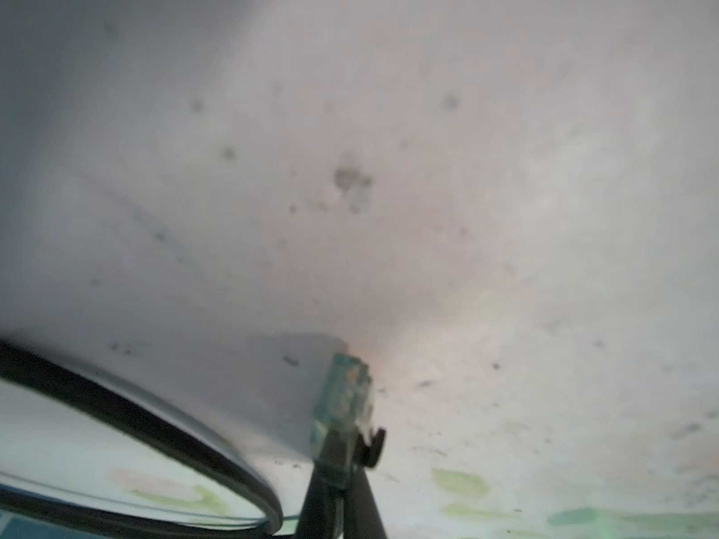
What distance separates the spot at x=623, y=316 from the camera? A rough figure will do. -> About 0.05 m.
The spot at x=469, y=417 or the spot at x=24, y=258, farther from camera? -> The spot at x=469, y=417.
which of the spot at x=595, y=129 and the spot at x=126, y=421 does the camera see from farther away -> The spot at x=126, y=421.
